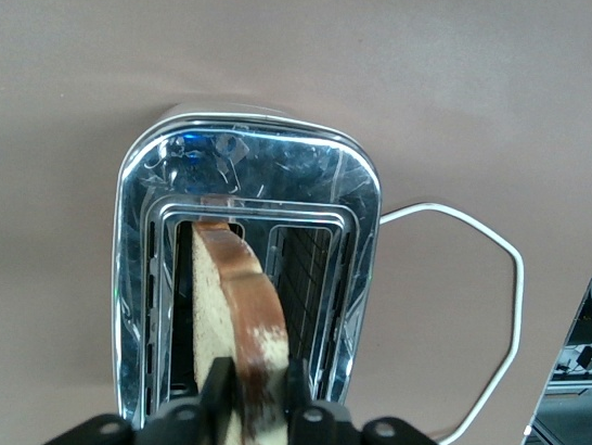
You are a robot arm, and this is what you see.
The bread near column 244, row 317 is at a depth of 15.7 centimetres.
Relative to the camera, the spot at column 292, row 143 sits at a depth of 23.1 centimetres.
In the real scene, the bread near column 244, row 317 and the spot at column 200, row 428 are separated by 5.1 centimetres, point to point.
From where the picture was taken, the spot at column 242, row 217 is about 23.3 centimetres away.
